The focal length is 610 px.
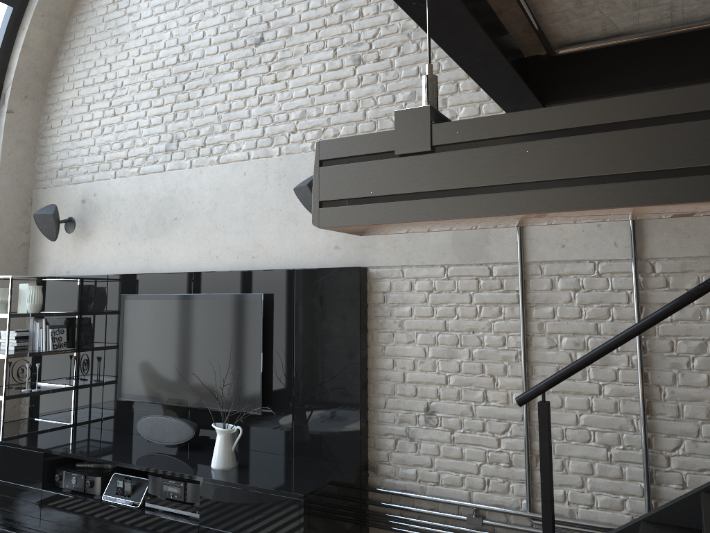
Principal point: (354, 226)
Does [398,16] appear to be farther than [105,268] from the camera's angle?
No

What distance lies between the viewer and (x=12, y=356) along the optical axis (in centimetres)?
440

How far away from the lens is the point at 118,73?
16.8ft

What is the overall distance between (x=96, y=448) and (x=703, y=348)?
12.0ft

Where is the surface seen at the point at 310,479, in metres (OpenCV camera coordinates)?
(-0.24, 1.38, 3.35)

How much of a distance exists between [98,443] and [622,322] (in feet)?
11.3

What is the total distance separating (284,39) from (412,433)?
2.76 m

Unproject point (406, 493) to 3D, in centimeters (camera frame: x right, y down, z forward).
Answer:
(30, 153, 352)

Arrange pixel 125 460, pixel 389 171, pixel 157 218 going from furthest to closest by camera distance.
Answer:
pixel 157 218, pixel 125 460, pixel 389 171

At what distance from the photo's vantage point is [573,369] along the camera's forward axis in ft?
7.60

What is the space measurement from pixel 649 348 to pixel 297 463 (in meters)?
2.07

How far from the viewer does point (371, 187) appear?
30.7 inches

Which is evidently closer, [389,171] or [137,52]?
[389,171]

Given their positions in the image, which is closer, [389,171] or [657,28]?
[389,171]

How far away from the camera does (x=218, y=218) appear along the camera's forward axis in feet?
14.5

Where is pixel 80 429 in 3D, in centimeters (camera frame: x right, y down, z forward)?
(-208, 154, 466)

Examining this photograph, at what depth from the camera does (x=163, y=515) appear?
11.6 feet

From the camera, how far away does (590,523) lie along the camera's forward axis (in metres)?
3.05

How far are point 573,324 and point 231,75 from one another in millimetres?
2921

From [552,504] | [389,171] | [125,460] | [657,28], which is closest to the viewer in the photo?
[389,171]

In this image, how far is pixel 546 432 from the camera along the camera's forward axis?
92.0 inches

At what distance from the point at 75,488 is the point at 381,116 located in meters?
3.08

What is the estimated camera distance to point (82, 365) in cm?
483
